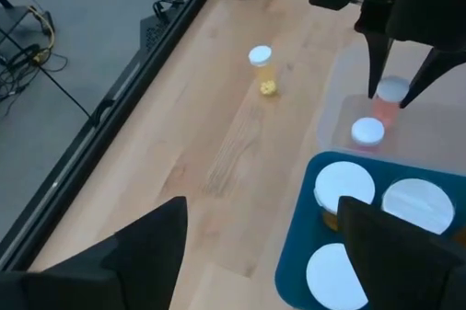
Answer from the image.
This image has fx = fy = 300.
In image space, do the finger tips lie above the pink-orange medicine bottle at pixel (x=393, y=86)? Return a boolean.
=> false
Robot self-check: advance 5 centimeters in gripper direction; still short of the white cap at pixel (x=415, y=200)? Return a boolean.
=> true
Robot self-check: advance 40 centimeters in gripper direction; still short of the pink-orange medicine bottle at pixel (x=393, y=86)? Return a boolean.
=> false
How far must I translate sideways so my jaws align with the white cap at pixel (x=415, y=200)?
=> right by 11.8 centimeters
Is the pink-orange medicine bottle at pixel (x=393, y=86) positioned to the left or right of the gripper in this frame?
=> right
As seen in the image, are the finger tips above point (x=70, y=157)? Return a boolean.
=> false
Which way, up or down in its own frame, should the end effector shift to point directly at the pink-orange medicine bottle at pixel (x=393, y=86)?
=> up
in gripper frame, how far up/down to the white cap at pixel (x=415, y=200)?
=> down by 4.6 centimeters
